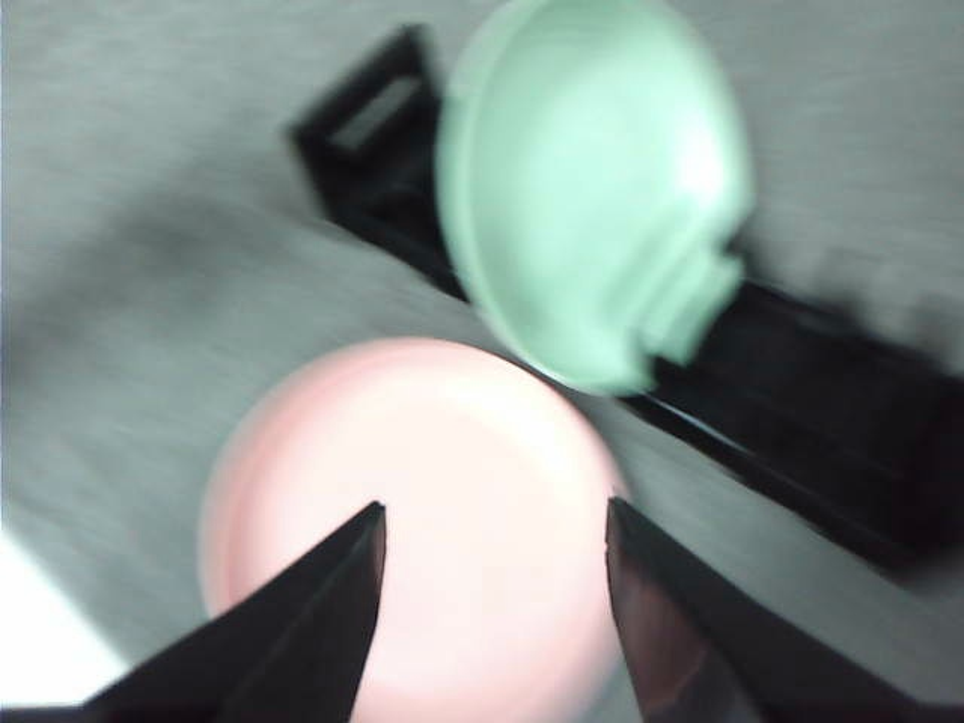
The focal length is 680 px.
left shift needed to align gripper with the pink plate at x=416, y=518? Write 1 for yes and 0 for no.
1
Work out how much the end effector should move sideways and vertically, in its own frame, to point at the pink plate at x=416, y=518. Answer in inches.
left 1.7 inches / down 5.5 inches
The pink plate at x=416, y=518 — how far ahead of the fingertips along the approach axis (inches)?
8.1 inches
